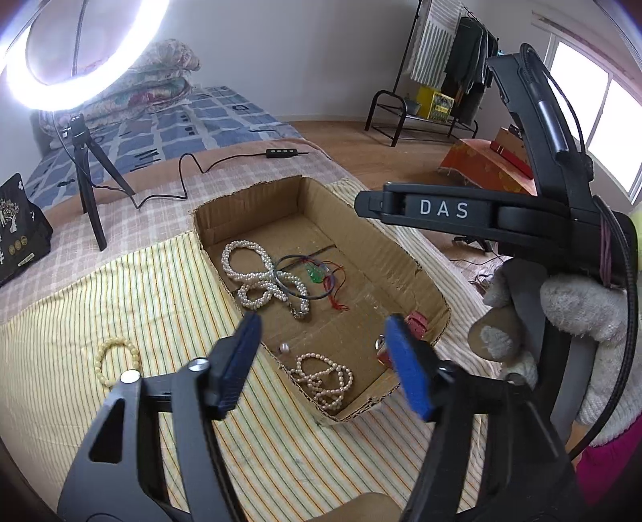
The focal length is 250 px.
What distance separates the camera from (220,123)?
0.671m

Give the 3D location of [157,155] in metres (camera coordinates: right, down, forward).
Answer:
(-0.410, -0.244, 0.482)

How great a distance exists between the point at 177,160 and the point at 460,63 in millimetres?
2206

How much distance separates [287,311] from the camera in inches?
10.01

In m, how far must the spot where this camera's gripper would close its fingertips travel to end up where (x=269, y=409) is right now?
0.127

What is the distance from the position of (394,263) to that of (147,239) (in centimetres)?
33.3

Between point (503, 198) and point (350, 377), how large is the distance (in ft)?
0.658

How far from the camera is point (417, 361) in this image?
0.076 meters

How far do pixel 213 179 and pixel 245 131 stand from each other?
30.7cm

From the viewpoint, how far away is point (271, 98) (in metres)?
1.456

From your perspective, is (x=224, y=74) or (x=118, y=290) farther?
(x=224, y=74)

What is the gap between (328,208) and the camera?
0.324 m

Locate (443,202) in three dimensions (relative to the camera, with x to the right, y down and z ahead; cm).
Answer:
(5.4, -2.3, 10.0)

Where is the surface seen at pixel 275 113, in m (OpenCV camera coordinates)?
(-0.337, -1.010, 1.558)

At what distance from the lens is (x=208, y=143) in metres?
0.544

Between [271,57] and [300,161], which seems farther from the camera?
[271,57]

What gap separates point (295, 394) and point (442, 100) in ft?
7.575

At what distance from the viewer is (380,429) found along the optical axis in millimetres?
184

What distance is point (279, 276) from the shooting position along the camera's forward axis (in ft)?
0.882

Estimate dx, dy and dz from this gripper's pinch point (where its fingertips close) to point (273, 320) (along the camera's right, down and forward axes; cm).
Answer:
(-4.9, 3.4, 11.4)

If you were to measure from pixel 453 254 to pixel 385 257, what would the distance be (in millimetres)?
791

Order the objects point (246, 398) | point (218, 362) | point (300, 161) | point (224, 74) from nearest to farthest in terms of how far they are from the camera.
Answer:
point (218, 362)
point (246, 398)
point (300, 161)
point (224, 74)

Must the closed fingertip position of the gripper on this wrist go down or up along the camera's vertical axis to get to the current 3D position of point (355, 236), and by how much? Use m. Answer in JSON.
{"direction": "up", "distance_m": 0.056}

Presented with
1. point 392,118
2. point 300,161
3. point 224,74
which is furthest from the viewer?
point 392,118

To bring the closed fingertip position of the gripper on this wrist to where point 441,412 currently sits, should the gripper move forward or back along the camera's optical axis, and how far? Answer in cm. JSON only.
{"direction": "back", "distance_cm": 7.6}

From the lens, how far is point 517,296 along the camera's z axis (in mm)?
95

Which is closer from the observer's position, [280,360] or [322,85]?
[280,360]
